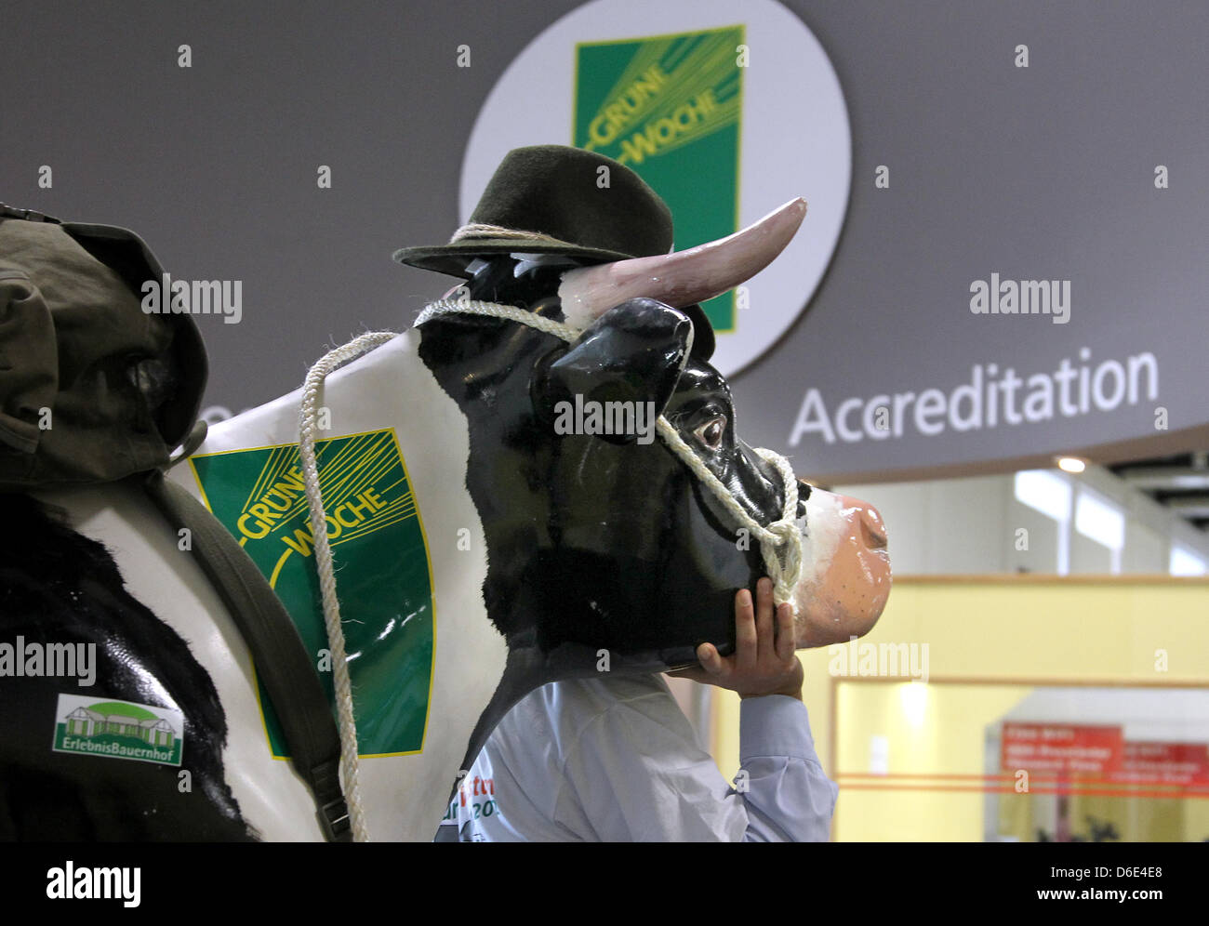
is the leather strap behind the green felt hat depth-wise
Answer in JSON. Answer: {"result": false}
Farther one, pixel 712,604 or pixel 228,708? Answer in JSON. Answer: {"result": "pixel 712,604"}
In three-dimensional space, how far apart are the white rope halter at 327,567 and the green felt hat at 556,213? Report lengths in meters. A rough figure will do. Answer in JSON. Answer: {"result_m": 0.5}
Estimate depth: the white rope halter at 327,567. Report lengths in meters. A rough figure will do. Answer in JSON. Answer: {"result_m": 1.9}
